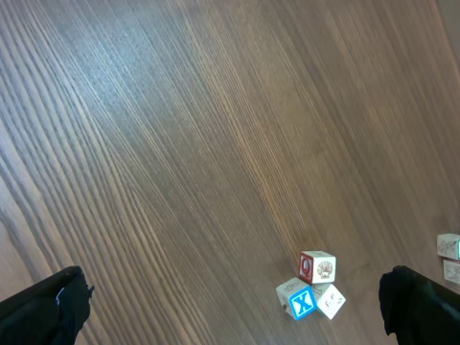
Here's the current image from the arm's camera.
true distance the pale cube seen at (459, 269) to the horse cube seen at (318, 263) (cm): 24.5
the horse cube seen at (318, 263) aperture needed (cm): 4.0
